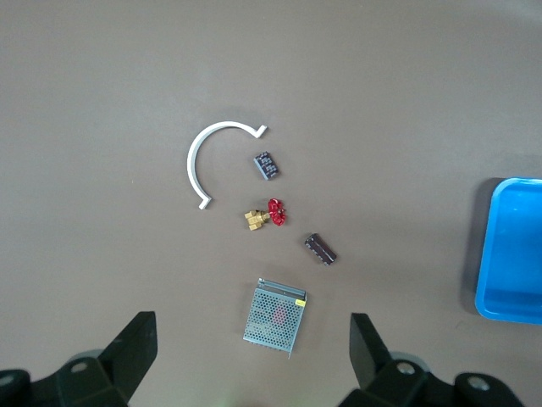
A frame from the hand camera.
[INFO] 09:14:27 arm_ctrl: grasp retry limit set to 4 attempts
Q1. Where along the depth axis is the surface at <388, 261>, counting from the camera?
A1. 63.8 cm

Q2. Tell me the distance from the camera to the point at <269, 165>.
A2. 61.3 cm

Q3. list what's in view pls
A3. A white curved piece, two small dark components, a brass valve with a red handle, a perforated metal box, a blue tray and two black gripper fingers.

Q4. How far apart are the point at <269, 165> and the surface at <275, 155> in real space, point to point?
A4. 3.1 cm

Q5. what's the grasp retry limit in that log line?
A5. The grasp retry limit is 4 attempts.

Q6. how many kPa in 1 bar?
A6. 1 bar is 100 kPa.

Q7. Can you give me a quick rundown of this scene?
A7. Several small parts are spread out on a plain grey surface, including a white curved piece, a brass valve with a red handle, two small dark parts that look like electronic components and a perforated metal box. A blue tray sits at the right edge. Two black gripper fingers show at the bottom of the frame.

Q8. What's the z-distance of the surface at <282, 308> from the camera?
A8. 62.7 cm

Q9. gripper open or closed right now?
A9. Open, fingers well apart.

